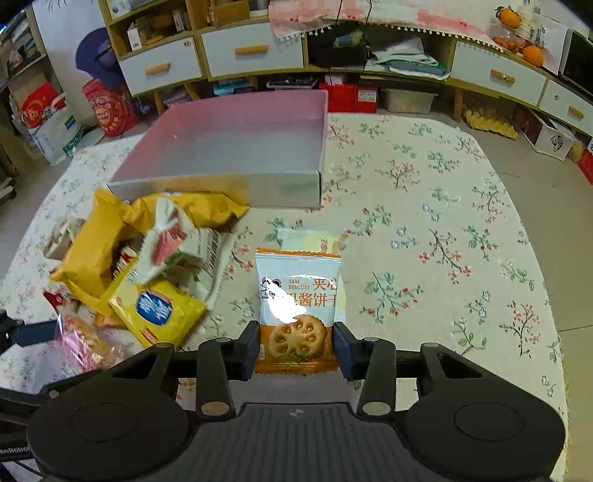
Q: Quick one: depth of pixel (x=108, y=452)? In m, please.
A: It's roughly 0.033 m from the lens.
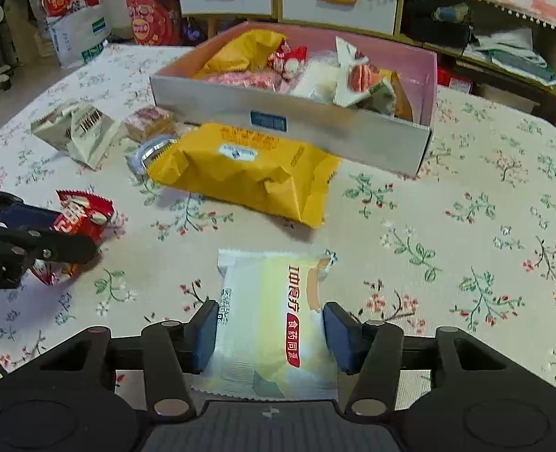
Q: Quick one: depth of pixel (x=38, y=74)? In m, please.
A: It's roughly 1.408 m from the lens.
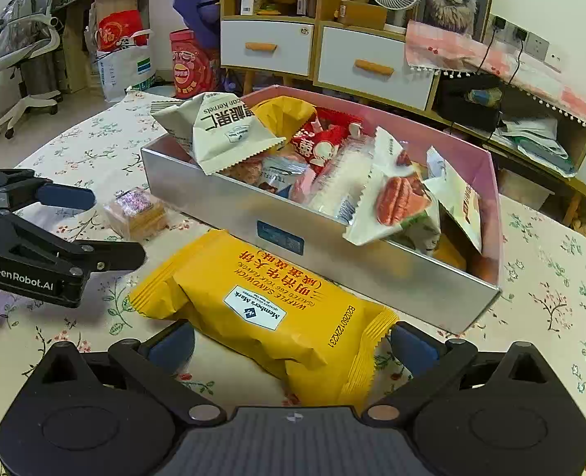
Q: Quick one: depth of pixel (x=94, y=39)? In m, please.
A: It's roughly 1.140 m from the lens.
